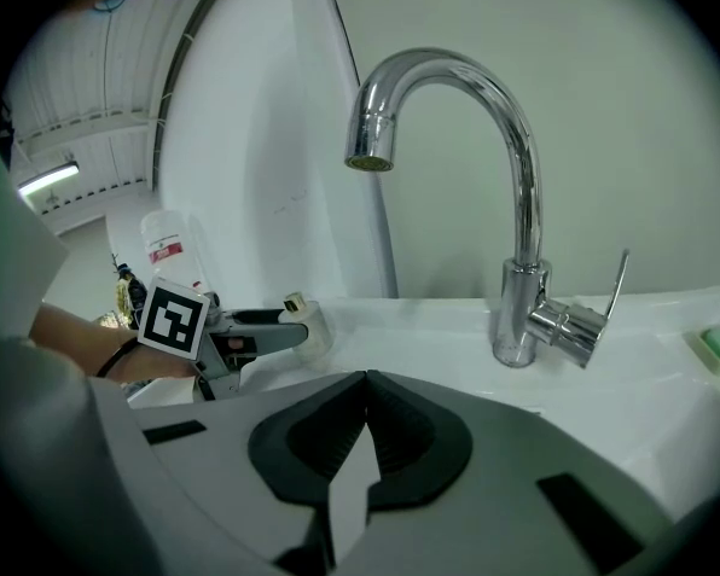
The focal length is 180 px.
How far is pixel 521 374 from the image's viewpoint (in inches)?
5.59

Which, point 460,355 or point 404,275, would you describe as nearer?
point 460,355

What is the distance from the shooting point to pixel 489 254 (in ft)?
0.96

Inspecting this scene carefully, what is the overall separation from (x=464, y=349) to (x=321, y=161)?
0.34 m

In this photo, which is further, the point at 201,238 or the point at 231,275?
the point at 201,238

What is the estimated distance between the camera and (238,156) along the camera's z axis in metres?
0.35

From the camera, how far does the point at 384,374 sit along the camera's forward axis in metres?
0.10

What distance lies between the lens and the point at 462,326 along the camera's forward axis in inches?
8.44

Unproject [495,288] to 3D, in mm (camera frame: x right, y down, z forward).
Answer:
(265, 2, 306)

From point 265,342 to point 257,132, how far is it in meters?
0.43

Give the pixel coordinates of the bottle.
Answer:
(303, 320)

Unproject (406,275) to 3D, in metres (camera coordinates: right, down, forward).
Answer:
(0.104, -0.027, 0.401)

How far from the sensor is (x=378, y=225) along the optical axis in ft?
1.27

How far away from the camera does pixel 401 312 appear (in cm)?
25.5

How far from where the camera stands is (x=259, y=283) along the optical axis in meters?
0.50

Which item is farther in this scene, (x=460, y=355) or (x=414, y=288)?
(x=414, y=288)

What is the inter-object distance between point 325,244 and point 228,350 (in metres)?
0.21

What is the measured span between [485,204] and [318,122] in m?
0.32
